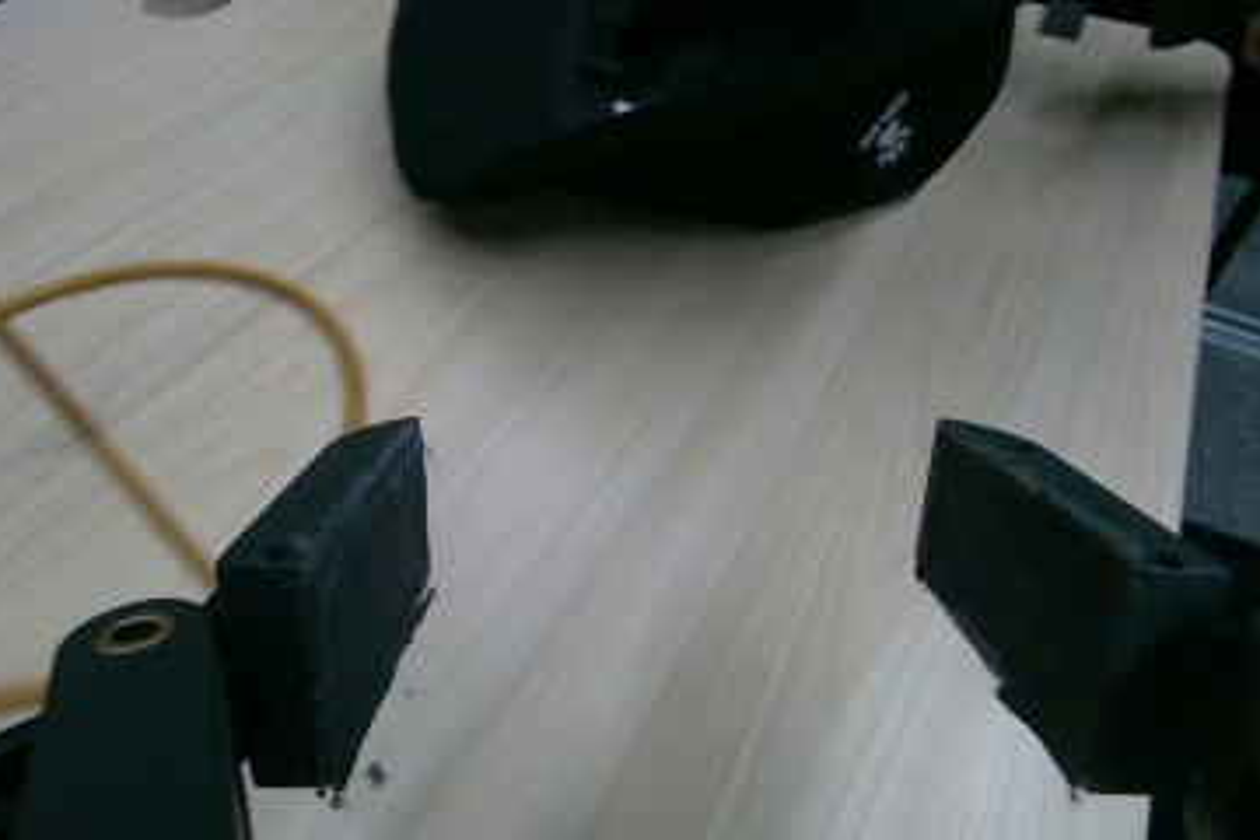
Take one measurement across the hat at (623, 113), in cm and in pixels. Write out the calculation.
Real size ≈ 22.4 cm
Endpoints: (393, 113), (981, 113)
Apparent size = 981 − 393 = 588 px
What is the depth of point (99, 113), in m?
0.341
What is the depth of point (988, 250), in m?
0.294
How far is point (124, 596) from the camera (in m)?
0.195
